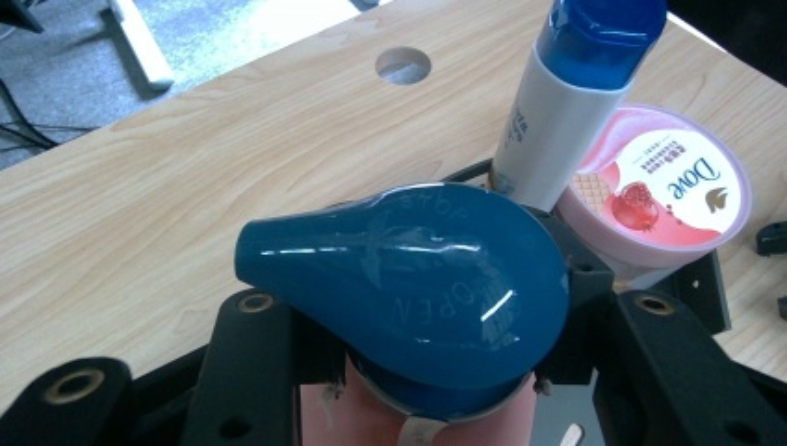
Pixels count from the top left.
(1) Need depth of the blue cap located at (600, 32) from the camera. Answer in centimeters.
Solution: 12.2
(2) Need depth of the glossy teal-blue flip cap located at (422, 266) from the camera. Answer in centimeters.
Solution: 7.0
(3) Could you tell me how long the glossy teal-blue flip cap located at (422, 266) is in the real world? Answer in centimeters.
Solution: 5.8
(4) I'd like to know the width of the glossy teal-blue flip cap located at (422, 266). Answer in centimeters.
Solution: 3.5
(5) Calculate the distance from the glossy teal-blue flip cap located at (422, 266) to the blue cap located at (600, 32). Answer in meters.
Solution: 0.102
